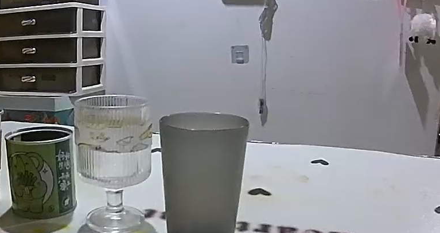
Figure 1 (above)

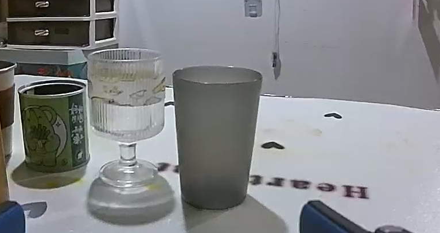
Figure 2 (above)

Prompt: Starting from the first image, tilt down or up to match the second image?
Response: Down.

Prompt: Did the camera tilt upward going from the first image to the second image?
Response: No.

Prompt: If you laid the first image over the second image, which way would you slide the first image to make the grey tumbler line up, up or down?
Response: Up.

